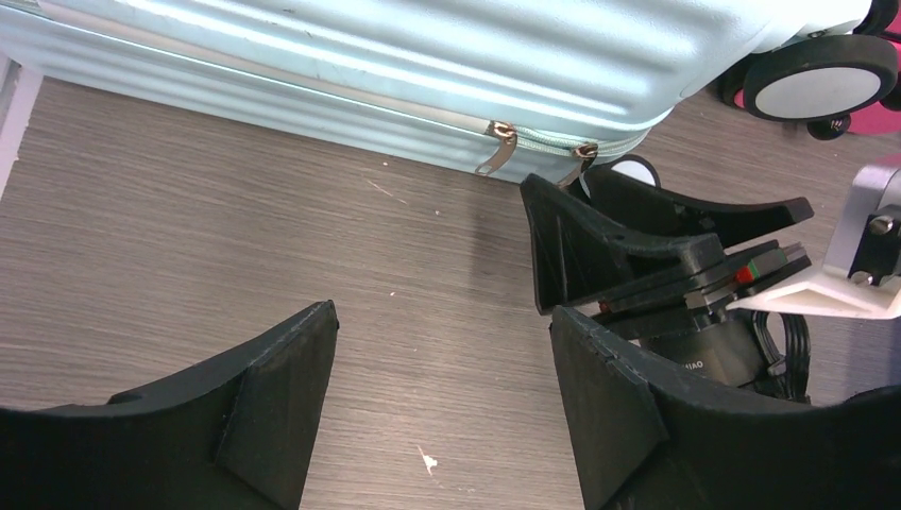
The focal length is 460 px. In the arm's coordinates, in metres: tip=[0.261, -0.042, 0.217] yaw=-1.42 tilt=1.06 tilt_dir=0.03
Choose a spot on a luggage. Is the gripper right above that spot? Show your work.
Luggage: pixel (505, 89)
Where the gripper would land: (388, 326)
Gap right in the picture ≈ 0.040 m
Gap up in the picture ≈ 0.109 m
Picture right, in the arm's axes = (cos(yaw), sin(yaw)) = (cos(-1.42), sin(-1.42)) = (0.150, -0.989)
Picture up, in the arm's axes = (-sin(yaw), cos(yaw)) = (0.989, 0.150)
Move = gap right × picture right + gap up × picture up = 0.040 × (0.150, -0.989) + 0.109 × (0.989, 0.150) = (0.114, -0.023) m
New position = tip + move = (0.261, -0.042) + (0.114, -0.023) = (0.375, -0.065) m
Distance to move = √(0.114² + (-0.023)²) = 0.116 m
Lined up (within 0.02 m)? 0.116 ≥ 0.02, so no
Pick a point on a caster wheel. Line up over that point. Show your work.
Caster wheel: pixel (823, 77)
Where the gripper would land: (388, 326)
Gap right in the picture ≈ 0.166 m
Gap up in the picture ≈ 0.102 m
Picture right, in the arm's axes = (cos(yaw), sin(yaw)) = (cos(-1.42), sin(-1.42)) = (0.150, -0.989)
Picture up, in the arm's axes = (-sin(yaw), cos(yaw)) = (0.989, 0.150)
Move = gap right × picture right + gap up × picture up = 0.166 × (0.150, -0.989) + 0.102 × (0.989, 0.150) = (0.126, -0.149) m
New position = tip + move = (0.261, -0.042) + (0.126, -0.149) = (0.387, -0.191) m
Distance to move = √(0.126² + (-0.149)²) = 0.195 m
Already lined up (within 0.02 m)? 0.195 ≥ 0.02, so no
